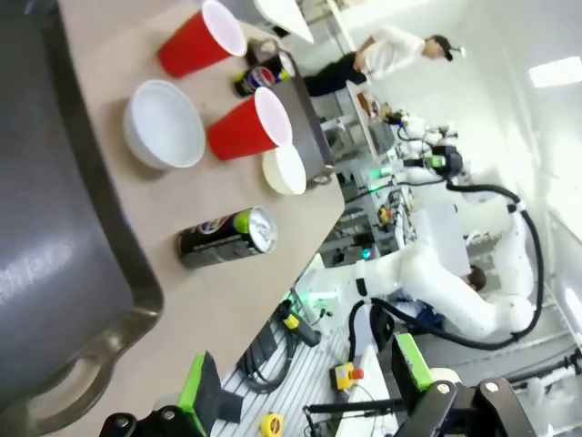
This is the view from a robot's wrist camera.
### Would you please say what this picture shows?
A sideways view from a robot gripper shows a table with cups, bowls, cans and dark trays, with white robot arms and a person in the room beyond.

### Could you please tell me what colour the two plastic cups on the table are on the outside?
Red, with white rims.

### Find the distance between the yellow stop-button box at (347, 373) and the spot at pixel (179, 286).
Roughly 0.92m in a straight line.

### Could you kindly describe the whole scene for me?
The view is turned on its side, with a tan tabletop on the left holding dark metal trays with handles, red cups, pale bowls and dark drink cans. Black and bright green gripper fingers reach in from the bottom edge. Beyond the table is a bright white room with white robot arms, black cables, cluttered work surfaces and a person in a white top and dark cap.

